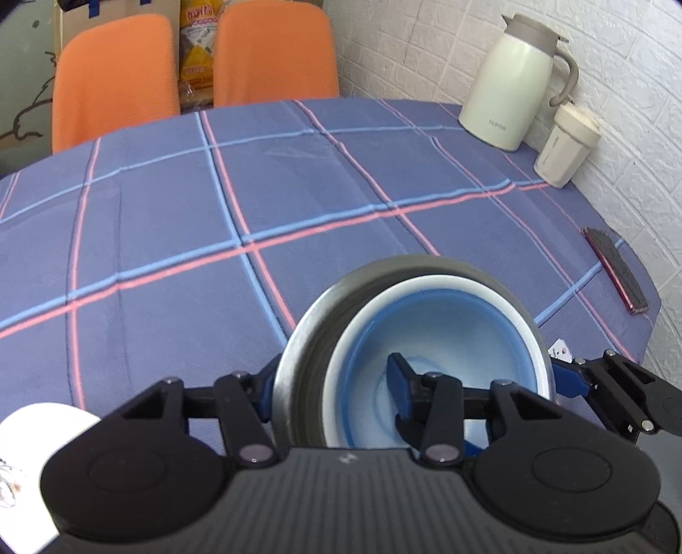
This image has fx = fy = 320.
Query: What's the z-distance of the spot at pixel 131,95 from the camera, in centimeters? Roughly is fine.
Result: 52 centimeters
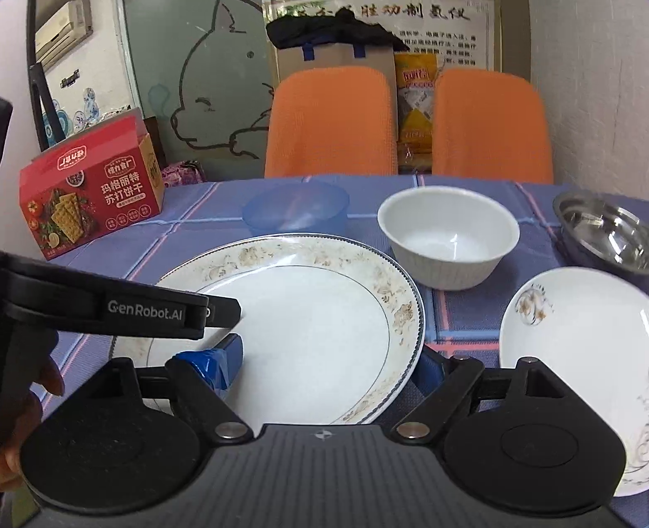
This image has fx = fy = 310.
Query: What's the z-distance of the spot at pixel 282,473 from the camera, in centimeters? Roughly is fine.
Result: 4 centimeters
